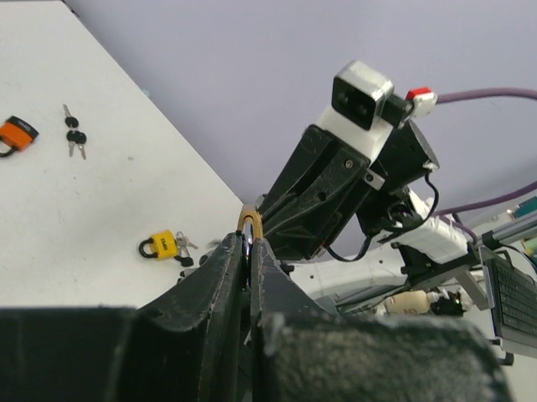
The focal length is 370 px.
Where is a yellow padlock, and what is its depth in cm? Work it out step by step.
Pixel: (162, 243)
Endpoints: (140, 252), (175, 241)
Size in pixels = √((175 − 140)² + (252 − 241)²) = 37 px
Physical size ≈ 6.2 cm
Distance from the camera = focal length × physical size ÷ size in pixels = 370 × 6.2 ÷ 37 = 62.0 cm
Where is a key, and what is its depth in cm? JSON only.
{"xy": [71, 123], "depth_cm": 67.2}
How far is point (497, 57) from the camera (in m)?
0.69
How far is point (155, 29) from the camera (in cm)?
83.2
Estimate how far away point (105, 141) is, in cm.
70.9
